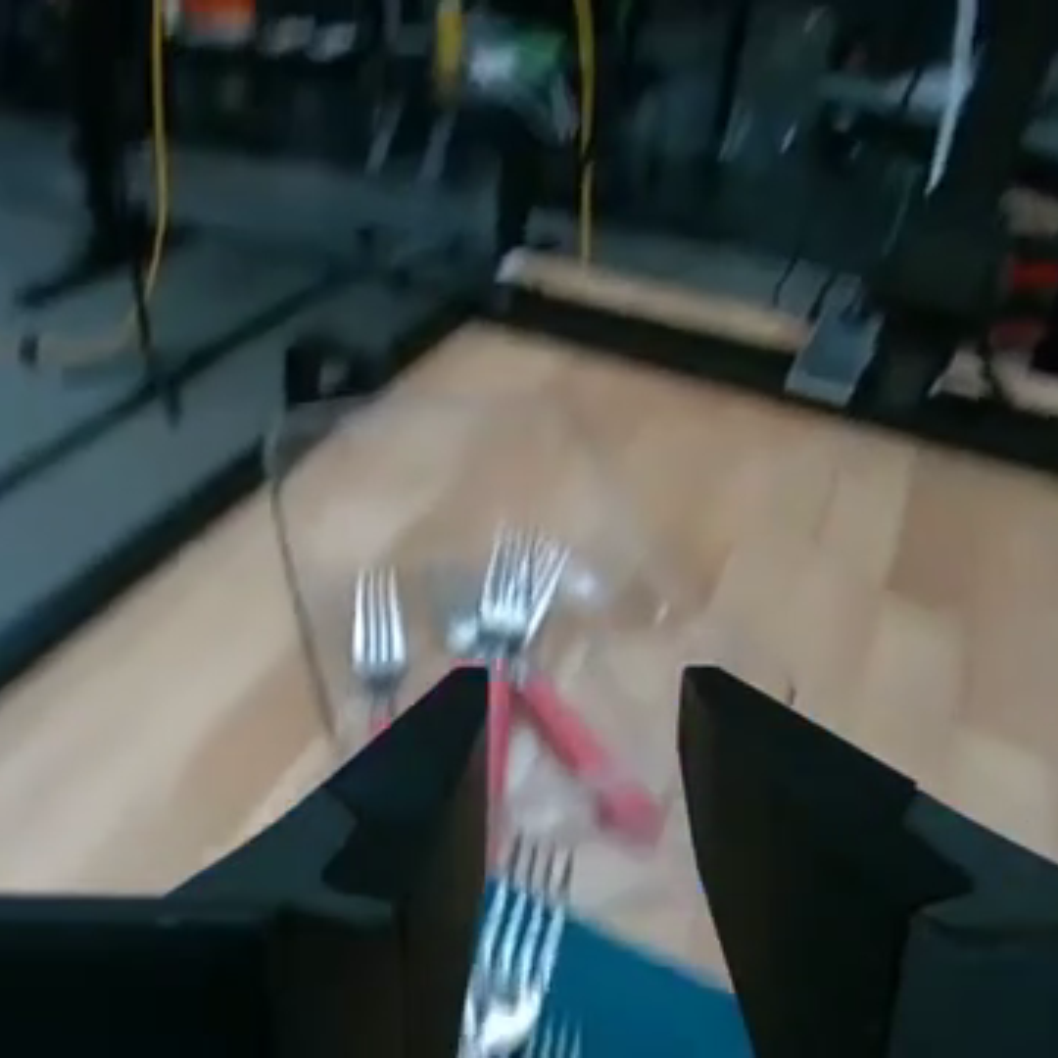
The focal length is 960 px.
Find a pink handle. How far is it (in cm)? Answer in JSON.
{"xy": [624, 803], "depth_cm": 43.3}
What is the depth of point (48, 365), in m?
2.52
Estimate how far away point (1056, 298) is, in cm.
98.7
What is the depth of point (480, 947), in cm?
31.1
